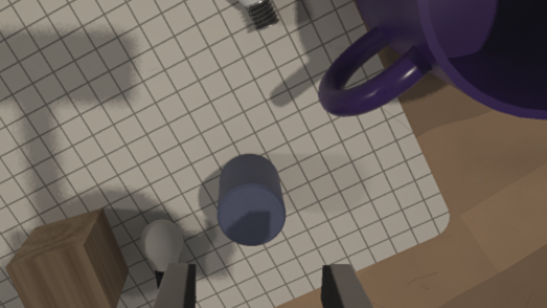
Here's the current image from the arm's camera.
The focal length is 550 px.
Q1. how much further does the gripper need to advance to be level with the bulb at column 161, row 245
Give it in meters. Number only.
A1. 0.089

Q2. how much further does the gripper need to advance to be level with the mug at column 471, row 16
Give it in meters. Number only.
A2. 0.104

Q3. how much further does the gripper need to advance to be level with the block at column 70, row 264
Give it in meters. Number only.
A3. 0.073

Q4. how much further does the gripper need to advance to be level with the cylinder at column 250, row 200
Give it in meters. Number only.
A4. 0.070

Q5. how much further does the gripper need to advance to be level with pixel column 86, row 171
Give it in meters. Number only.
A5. 0.111

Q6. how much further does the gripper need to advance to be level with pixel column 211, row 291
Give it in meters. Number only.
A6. 0.110

